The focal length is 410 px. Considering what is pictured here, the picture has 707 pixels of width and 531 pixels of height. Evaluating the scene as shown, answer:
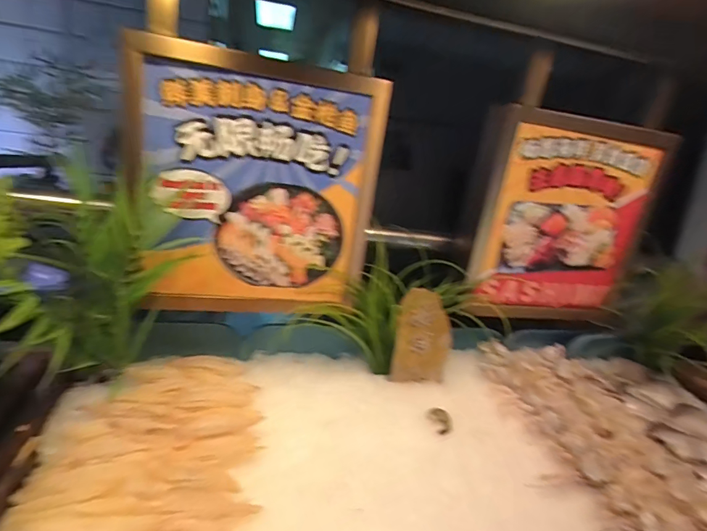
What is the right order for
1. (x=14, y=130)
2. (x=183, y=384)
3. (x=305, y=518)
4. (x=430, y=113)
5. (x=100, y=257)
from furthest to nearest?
(x=14, y=130) → (x=430, y=113) → (x=183, y=384) → (x=100, y=257) → (x=305, y=518)

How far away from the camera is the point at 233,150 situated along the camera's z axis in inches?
22.37

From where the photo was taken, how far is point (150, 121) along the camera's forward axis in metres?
0.532

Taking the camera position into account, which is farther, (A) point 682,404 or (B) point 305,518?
(A) point 682,404

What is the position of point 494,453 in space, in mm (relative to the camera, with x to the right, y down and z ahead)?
(201, 268, 582)

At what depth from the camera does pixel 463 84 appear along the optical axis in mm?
1359

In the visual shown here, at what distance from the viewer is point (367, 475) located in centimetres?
51.8

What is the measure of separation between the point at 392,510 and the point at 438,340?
11.47 inches

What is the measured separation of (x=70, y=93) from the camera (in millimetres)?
1755

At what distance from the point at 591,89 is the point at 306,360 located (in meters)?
0.765

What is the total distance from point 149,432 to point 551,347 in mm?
697

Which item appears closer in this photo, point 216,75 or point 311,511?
point 311,511

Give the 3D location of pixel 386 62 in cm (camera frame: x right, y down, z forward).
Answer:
(14.0, -85.9, 172.6)

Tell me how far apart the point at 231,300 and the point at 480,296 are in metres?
0.434

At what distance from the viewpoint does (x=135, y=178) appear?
0.543 meters

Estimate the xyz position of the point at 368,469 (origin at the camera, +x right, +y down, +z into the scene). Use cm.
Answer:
(2.0, 26.4, 52.6)

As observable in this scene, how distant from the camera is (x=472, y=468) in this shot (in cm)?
55.0

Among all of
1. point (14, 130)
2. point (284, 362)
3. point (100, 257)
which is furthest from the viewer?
point (14, 130)

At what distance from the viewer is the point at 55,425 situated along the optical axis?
20.48 inches

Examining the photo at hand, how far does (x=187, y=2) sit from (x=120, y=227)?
5.599 feet

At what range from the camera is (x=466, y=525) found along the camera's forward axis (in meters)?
0.479

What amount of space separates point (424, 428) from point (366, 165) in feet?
1.307

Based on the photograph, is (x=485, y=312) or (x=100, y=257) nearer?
(x=100, y=257)
